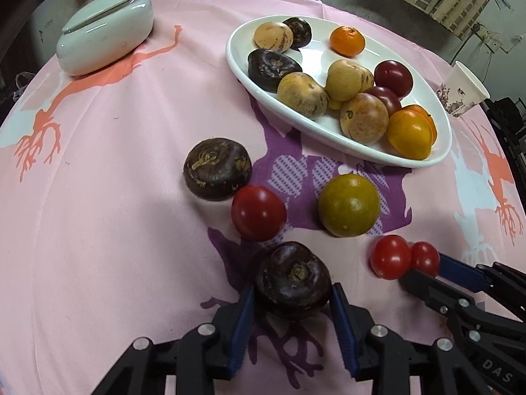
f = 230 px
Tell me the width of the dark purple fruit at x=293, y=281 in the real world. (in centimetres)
The dark purple fruit at x=293, y=281: about 3.9 cm.

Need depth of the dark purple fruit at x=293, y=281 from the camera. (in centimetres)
Roughly 11.2 cm.

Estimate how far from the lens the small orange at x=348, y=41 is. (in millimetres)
Its depth is about 199 mm.

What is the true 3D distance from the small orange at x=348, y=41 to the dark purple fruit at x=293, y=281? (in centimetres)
The distance is about 28.2 cm.

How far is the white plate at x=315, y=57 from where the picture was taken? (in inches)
The camera is 8.1 in from the white plate at x=315, y=57.

